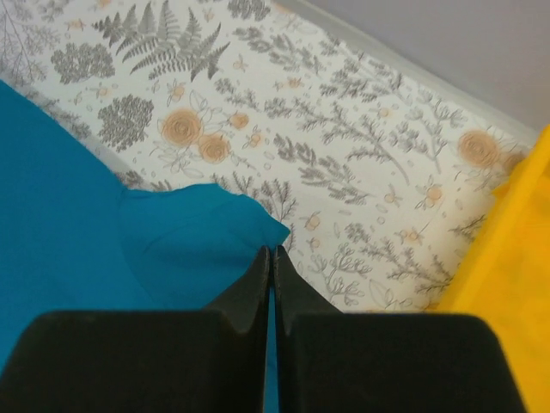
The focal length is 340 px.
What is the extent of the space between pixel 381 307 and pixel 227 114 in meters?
0.233

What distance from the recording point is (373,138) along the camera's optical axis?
0.329 meters

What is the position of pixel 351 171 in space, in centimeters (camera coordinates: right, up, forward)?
(7.2, 3.7, 32.0)

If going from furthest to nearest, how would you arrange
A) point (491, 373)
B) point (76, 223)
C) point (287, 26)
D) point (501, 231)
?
point (287, 26)
point (76, 223)
point (501, 231)
point (491, 373)

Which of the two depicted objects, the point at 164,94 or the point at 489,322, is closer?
the point at 489,322

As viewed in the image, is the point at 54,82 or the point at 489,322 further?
the point at 54,82

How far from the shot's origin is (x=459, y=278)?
0.263 m

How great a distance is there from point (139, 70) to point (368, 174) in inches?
10.30

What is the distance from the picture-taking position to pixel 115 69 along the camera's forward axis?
1.175ft

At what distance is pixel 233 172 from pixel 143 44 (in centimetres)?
18.3

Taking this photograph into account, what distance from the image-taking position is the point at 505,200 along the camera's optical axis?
0.252m

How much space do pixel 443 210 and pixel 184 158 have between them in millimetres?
248

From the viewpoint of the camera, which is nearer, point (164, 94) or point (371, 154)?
point (371, 154)

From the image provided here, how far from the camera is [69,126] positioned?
0.341 meters

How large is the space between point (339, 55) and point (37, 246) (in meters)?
0.353

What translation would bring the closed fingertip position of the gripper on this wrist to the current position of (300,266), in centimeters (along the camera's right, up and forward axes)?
(2.3, -3.0, 14.9)

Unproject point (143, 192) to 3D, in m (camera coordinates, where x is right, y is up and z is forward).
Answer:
(-0.126, 0.017, 0.321)

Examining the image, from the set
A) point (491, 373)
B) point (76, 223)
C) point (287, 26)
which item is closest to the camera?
point (491, 373)

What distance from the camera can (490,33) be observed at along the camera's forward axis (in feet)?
0.956

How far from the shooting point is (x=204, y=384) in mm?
32

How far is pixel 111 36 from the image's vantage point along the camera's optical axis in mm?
369

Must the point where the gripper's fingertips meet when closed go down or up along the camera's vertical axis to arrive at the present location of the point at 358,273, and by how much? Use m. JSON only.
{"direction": "down", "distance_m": 0.036}

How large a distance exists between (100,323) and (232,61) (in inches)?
14.39

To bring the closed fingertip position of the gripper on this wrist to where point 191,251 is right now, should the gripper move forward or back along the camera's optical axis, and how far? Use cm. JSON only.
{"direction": "forward", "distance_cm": 15.2}

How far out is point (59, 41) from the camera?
37.0 centimetres

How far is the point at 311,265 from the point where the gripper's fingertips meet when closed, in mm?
156

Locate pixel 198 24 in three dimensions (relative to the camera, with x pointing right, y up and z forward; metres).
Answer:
(-0.084, 0.205, 0.370)
